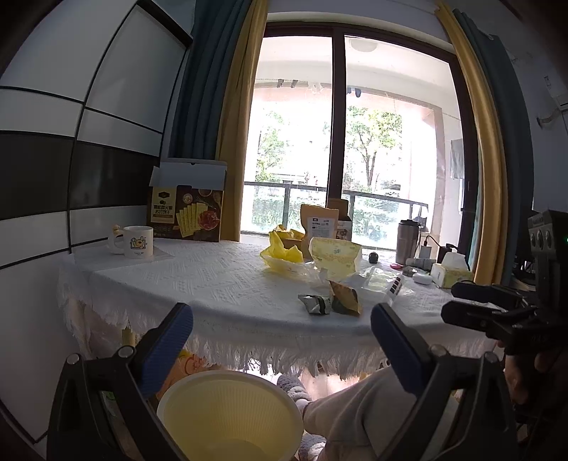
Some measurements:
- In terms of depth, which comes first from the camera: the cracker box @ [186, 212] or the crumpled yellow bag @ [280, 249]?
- The crumpled yellow bag is in front.
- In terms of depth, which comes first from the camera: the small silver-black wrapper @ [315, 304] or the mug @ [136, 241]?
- The small silver-black wrapper is in front.
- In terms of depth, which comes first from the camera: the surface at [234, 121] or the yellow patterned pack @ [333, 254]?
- The yellow patterned pack @ [333, 254] is in front.
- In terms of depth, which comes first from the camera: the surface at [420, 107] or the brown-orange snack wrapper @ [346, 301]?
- The brown-orange snack wrapper @ [346, 301] is in front.
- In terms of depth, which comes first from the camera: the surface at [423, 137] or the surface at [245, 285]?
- The surface at [245, 285] is in front.
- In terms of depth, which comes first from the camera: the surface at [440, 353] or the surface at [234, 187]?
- The surface at [440, 353] is in front.
